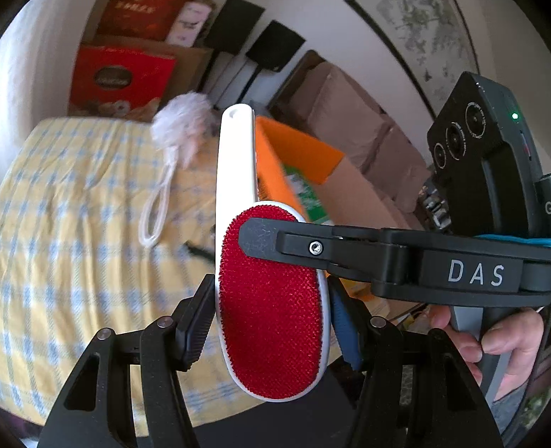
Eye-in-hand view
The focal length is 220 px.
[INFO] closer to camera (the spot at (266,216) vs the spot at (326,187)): the spot at (266,216)
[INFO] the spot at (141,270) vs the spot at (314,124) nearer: the spot at (141,270)
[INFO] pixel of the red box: (120,80)
